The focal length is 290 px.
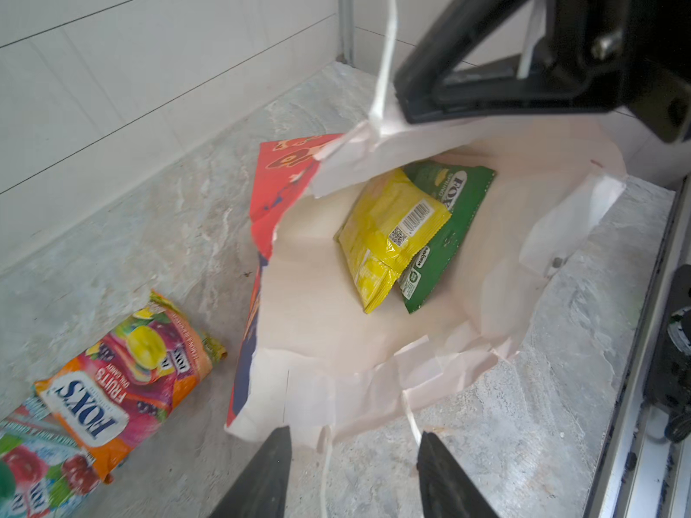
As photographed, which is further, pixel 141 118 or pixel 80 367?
pixel 141 118

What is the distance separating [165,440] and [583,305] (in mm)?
506

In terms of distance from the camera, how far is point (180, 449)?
29.2 cm

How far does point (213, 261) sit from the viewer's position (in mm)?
419

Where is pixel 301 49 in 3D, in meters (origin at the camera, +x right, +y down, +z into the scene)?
(-0.098, -0.437, 0.677)

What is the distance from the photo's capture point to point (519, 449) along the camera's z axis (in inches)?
10.80

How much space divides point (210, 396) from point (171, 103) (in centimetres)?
46.9

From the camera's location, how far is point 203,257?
1.390ft

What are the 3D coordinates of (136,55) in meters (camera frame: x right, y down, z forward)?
(-0.313, -0.286, 0.461)

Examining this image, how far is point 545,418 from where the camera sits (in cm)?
28.8

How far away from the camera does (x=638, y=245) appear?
0.398 metres

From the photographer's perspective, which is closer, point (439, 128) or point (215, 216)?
point (439, 128)

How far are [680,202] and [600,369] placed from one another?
1.066 ft

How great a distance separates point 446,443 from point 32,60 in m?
0.646

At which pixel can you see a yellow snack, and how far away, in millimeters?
[390, 233], 248 millimeters

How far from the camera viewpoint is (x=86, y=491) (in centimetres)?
26.3

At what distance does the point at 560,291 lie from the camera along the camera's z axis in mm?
366

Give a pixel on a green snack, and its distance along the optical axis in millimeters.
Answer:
(456, 208), 219 millimeters
